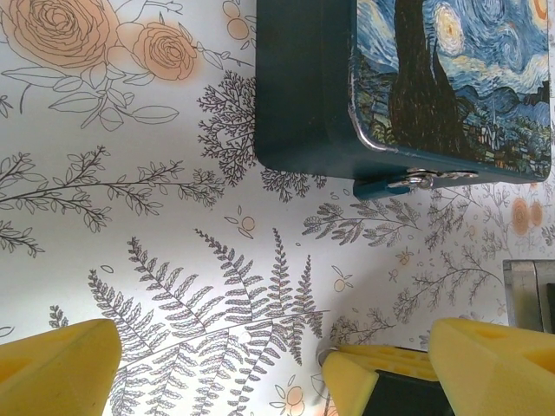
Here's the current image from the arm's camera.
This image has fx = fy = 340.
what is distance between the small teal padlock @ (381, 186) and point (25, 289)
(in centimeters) Measured in 3D, the distance from the small teal padlock @ (381, 186) to point (25, 289) is 17.5 cm.
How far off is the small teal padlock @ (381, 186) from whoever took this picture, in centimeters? The small teal padlock @ (381, 186) has a depth from the camera of 19.7 cm.
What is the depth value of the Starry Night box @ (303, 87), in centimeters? Relative to the camera, the Starry Night box @ (303, 87) sits at a depth of 14.0 cm.
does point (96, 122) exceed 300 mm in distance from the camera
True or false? False.
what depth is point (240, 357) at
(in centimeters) The depth of point (240, 357) is 17.0 cm.
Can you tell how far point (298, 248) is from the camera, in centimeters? Measured from the camera, point (298, 248) is 19.2 cm away.
